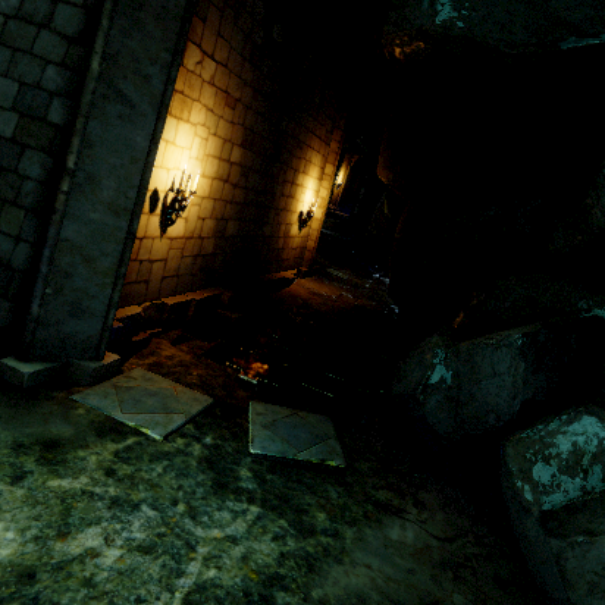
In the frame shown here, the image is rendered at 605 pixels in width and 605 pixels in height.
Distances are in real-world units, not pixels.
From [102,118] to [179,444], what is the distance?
346cm

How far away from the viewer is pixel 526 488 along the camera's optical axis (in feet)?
15.8

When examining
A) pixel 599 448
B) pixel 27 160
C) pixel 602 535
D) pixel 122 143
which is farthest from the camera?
pixel 27 160

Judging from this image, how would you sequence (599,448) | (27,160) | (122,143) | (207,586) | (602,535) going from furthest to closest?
(27,160), (122,143), (599,448), (602,535), (207,586)

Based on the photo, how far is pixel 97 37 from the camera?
15.9 ft

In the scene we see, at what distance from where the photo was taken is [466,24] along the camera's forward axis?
5392mm

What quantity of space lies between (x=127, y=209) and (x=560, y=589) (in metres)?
5.68

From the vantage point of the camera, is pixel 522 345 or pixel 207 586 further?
pixel 522 345

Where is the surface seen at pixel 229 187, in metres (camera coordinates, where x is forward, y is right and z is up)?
(8.51, -1.25, 2.10)

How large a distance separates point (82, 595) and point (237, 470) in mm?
1841

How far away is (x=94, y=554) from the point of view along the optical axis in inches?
142

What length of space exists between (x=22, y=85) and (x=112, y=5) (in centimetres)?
153

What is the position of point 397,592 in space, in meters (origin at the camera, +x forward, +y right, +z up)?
(4.13, 0.83, -2.45)

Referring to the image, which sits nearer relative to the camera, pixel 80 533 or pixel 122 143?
pixel 80 533

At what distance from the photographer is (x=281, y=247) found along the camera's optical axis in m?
12.1

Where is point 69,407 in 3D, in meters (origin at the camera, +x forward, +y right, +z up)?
(5.16, -2.27, -1.01)

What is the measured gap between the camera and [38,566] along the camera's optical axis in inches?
134

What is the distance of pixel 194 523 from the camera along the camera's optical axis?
4.13 metres

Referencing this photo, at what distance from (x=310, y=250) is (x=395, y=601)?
1109 cm

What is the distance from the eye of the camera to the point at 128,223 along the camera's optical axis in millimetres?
5503

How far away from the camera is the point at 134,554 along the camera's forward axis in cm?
368

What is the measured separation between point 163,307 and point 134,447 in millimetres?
3111

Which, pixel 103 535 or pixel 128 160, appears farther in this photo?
pixel 128 160
